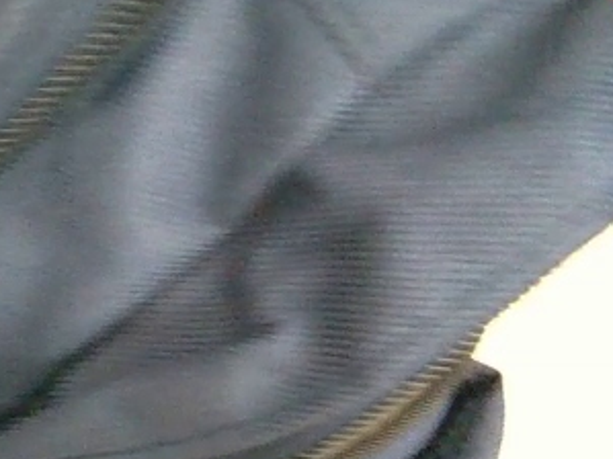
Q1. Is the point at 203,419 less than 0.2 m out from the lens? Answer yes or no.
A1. Yes.

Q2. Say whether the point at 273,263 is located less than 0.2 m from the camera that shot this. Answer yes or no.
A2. Yes.

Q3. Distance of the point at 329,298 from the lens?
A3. 0.099 m.

